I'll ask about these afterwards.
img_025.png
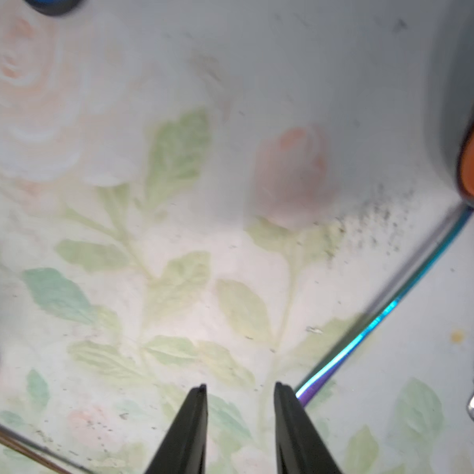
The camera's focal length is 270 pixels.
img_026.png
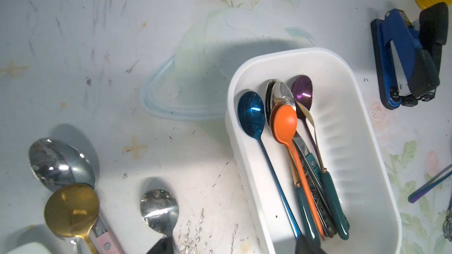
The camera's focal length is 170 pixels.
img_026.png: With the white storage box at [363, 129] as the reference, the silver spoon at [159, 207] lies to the left in the picture.
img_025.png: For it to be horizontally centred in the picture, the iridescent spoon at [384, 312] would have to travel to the left.
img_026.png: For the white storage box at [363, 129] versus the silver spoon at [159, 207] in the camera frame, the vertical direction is up.
